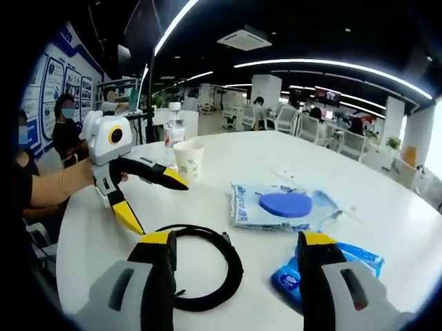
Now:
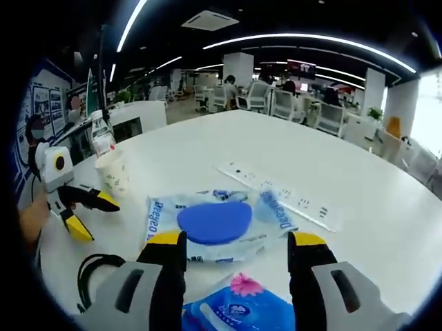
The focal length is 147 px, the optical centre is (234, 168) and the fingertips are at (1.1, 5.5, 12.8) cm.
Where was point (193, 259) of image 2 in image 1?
[282, 225]
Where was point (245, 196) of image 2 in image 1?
[304, 192]
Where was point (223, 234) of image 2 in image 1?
[297, 211]
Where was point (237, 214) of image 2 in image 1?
[303, 201]
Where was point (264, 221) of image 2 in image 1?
[321, 206]
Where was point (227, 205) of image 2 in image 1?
[294, 195]
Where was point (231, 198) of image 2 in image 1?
[294, 192]
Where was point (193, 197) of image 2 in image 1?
[266, 188]
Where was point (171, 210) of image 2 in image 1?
[252, 195]
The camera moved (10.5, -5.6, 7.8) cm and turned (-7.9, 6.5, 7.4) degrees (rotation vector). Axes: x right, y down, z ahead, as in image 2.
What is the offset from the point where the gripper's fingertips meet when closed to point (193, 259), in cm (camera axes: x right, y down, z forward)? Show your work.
In image 1: (282, 225)
Lens distortion: too large to triangulate
Depth by eye: about 14.1 cm
Right of the camera: about -4.8 cm
Down from the camera: about 10.6 cm
Offset = (right, down, depth) - fingertips = (-4.8, 10.6, 14.1) - (1.1, 5.5, 12.8) = (-5.9, 5.1, 1.3) cm
Would closing now pinch that exact spot? no
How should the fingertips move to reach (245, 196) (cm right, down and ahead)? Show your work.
In image 1: (304, 192)
Lens distortion: too large to triangulate
Depth by eye: about 23.9 cm
Right of the camera = (x - centre x) * depth / focal length = (245 - 234) * 23.9 / 147 = 1.8 cm
Down from the camera = (y - centre y) * depth / focal length = (196 - 168) * 23.9 / 147 = 4.6 cm
Offset = (right, down, depth) - fingertips = (1.8, 4.6, 23.9) - (1.1, 5.5, 12.8) = (0.7, -0.9, 11.1) cm
Would closing now pinch that exact spot? no
